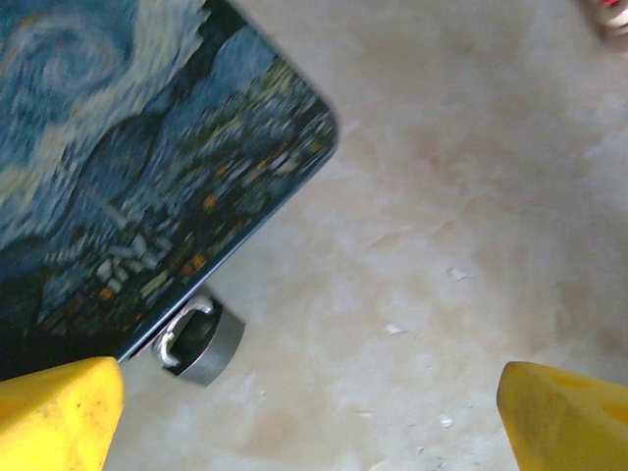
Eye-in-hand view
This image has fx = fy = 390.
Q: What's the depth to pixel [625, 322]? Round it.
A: 25 cm
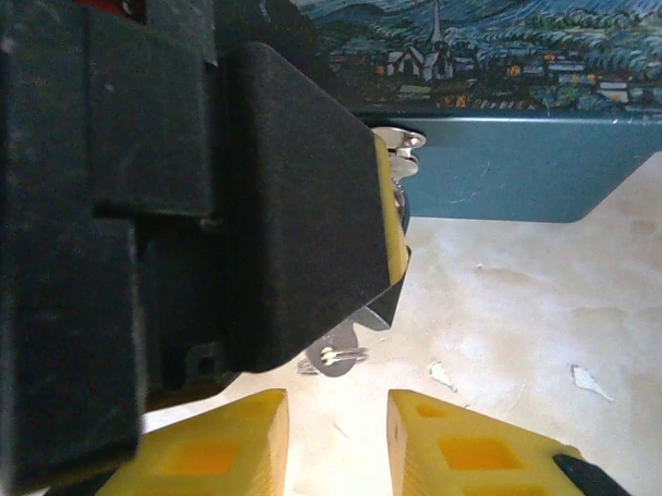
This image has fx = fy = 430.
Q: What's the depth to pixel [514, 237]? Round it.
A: 17 cm
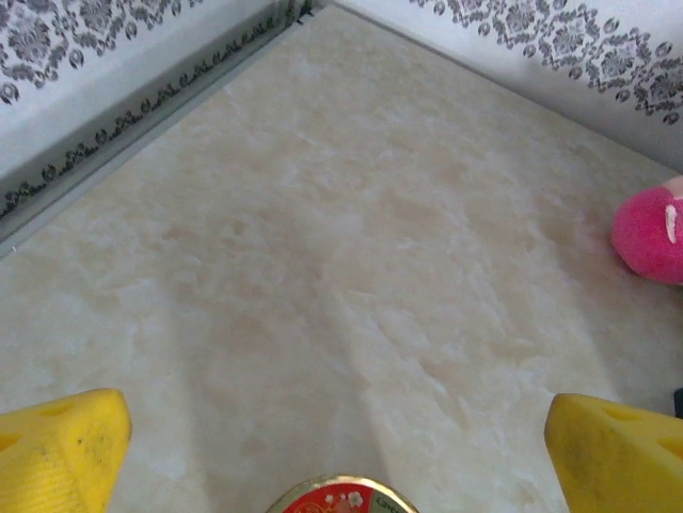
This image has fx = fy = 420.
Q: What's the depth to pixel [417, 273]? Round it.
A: 34 cm
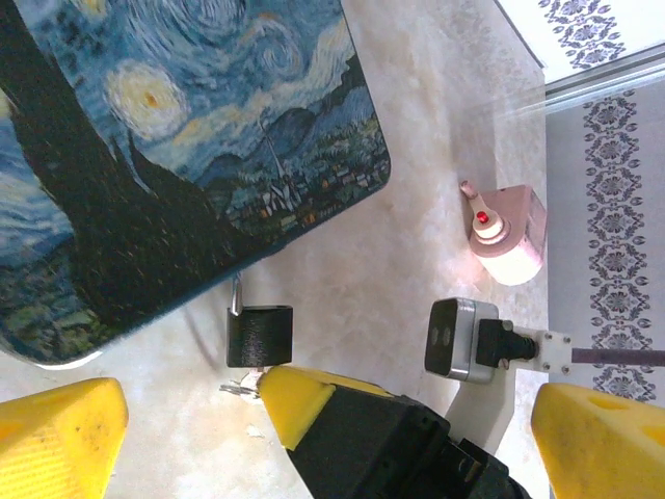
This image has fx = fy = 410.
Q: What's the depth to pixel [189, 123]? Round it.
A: 13 cm
